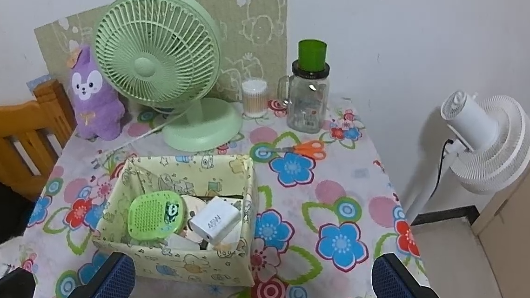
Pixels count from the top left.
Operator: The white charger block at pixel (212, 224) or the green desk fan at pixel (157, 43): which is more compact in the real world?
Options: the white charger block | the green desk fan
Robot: the white charger block
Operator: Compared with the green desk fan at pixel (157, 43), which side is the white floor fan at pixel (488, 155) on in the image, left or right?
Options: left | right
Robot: right
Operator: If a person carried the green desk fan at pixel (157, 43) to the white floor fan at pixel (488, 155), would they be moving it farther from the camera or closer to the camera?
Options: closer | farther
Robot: farther
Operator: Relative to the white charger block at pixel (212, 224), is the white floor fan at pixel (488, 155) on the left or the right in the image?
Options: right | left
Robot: right
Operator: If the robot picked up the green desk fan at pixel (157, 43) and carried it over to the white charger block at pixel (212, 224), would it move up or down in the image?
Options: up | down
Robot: down
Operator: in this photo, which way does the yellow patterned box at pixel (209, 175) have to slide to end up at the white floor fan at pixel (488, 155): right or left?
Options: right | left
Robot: right
